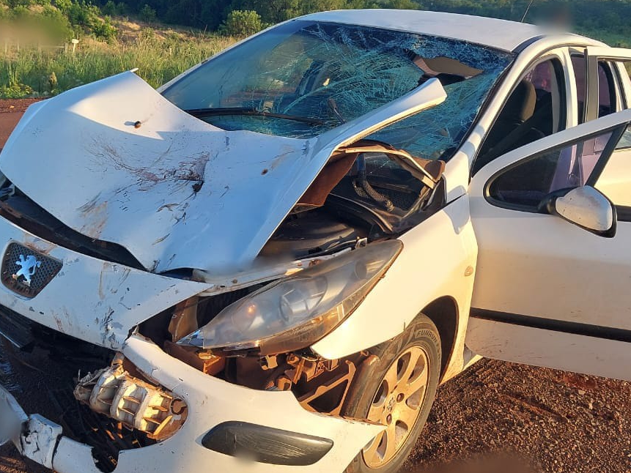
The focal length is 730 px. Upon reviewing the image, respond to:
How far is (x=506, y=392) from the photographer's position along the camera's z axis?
356 centimetres

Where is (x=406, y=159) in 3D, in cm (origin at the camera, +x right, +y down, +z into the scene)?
(33, -29, 271)

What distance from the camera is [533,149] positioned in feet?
9.91

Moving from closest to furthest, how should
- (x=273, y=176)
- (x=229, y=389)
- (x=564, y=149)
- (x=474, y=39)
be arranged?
(x=229, y=389), (x=273, y=176), (x=564, y=149), (x=474, y=39)

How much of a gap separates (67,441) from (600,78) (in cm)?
357

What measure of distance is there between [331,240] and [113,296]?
74 centimetres

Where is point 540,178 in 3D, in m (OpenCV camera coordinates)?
(0.93, -0.24, 3.09)

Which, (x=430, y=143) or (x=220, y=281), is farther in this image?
(x=430, y=143)

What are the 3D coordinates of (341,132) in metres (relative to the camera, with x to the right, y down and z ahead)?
(0.09, -0.38, 2.63)

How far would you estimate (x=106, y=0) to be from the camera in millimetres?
56794

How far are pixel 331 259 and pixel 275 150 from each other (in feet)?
2.10

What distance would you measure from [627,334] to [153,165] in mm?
1981

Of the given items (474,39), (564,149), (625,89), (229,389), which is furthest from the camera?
(625,89)

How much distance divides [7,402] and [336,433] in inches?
40.2

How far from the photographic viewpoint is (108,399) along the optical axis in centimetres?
201

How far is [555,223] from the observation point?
2911 millimetres

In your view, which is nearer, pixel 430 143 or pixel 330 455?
pixel 330 455

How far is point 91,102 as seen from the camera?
316 centimetres

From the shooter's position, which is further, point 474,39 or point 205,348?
point 474,39

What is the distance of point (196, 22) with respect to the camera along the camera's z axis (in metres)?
53.8

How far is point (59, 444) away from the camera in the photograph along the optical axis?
2.14 m

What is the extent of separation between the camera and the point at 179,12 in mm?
55132

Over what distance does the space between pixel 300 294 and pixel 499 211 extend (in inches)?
43.6
